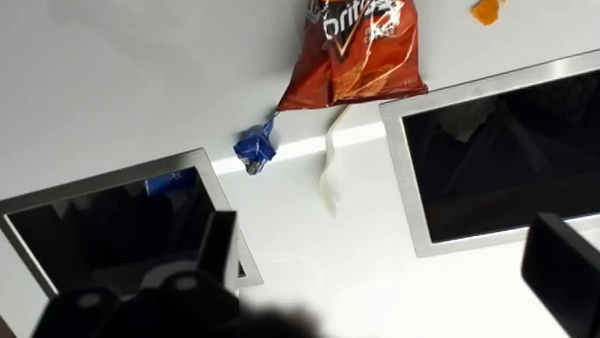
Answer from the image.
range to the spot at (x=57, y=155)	0.578 m.
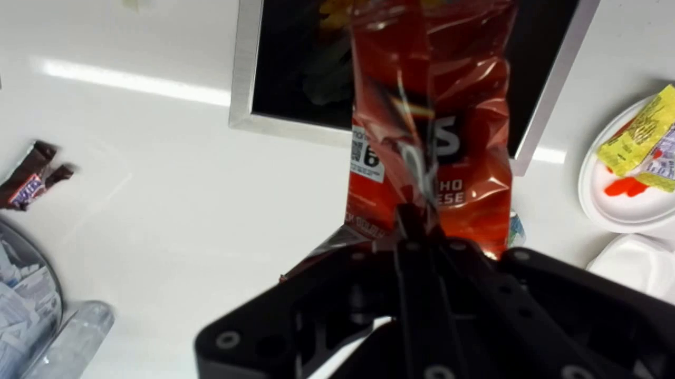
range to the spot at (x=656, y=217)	0.409 m.
